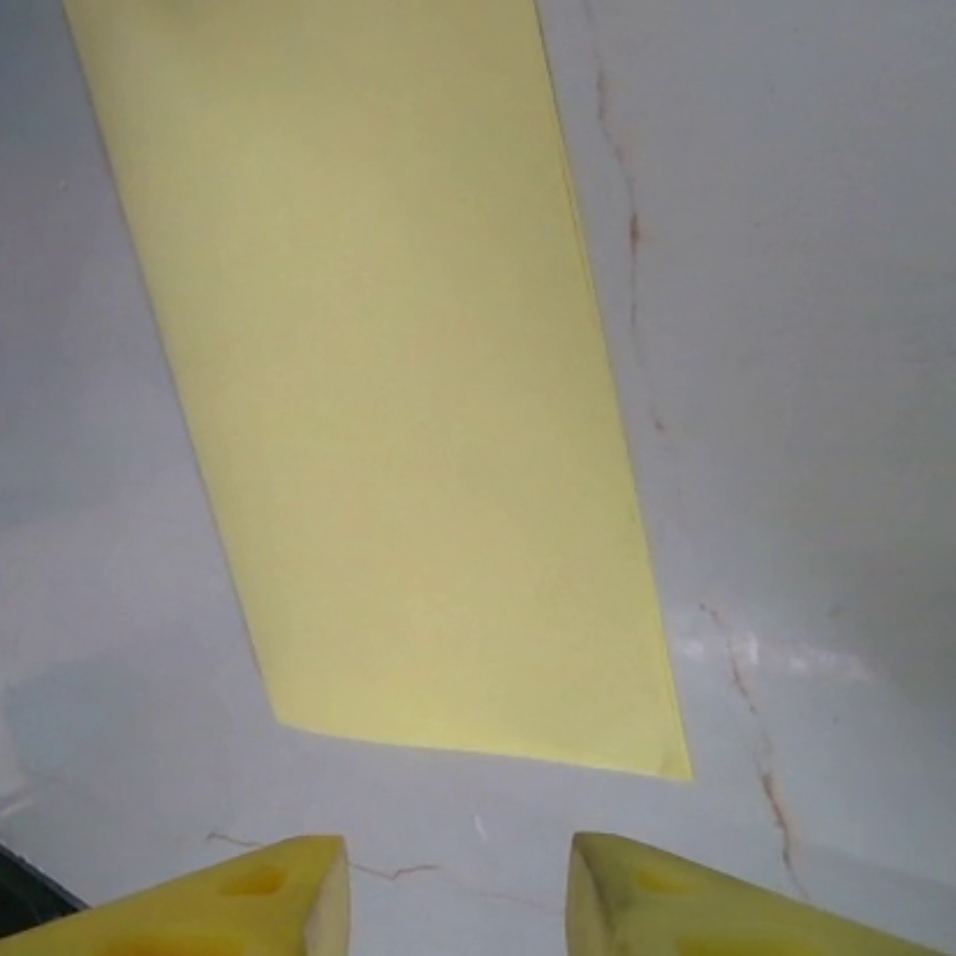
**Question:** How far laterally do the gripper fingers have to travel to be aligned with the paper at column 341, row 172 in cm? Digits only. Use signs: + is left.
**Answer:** 1.8

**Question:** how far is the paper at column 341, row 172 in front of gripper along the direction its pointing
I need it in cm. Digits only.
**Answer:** 7.9

